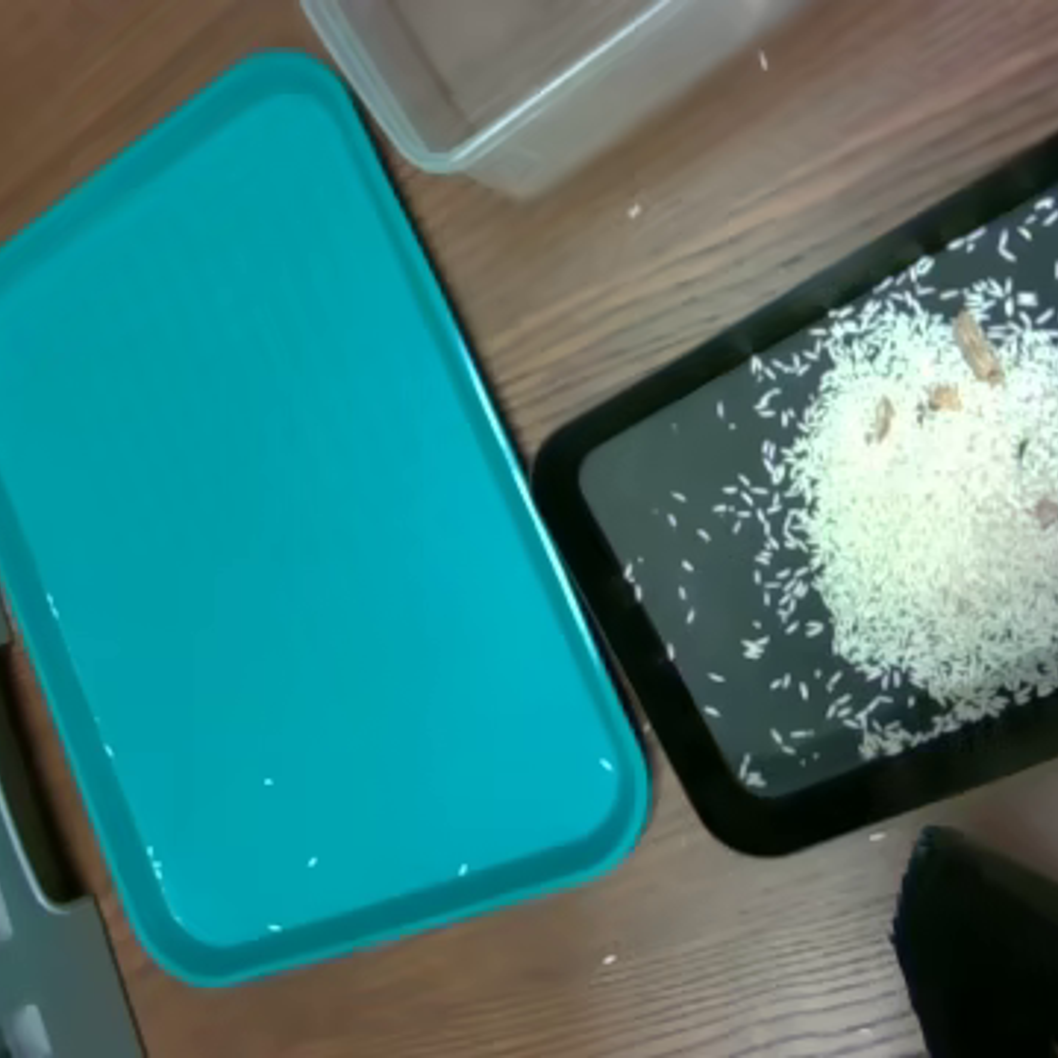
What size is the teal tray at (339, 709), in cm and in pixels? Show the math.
Physical size ≈ 41.7 cm
Edges: (102, 169), (425, 926)
Size in the image = sqrt((425 - 102)^2 + (926 - 169)^2) = 823 px
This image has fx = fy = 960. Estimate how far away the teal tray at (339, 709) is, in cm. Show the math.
Distance from the camera = focal length * physical size / size in the image = 960 * 41.7 / 823 = 48.6 cm
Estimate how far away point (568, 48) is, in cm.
41.2
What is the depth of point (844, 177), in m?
0.37
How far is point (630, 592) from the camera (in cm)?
41.3
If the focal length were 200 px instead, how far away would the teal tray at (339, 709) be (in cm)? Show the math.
Distance from the camera = focal length * physical size / size in the image = 200 * 41.7 / 823 = 10.1 cm
